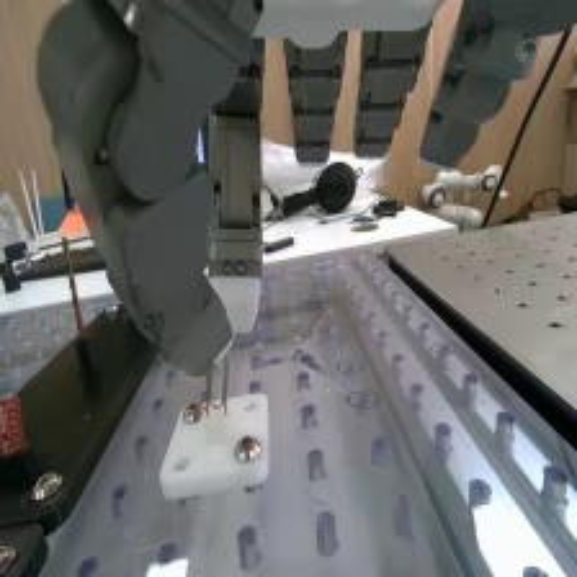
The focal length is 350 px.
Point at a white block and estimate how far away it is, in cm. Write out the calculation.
Location: (215, 475)
Edges: (166, 455), (268, 438)
Apparent size = √((268 − 166)² + (455 − 438)²) = 103 px
True size ≈ 3.9 cm
Depth = focal length × true size / apparent size = 350 × 3.9 / 103 = 13.3 cm
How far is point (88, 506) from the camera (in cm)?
12.8
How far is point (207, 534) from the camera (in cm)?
11.2
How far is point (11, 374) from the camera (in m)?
0.24
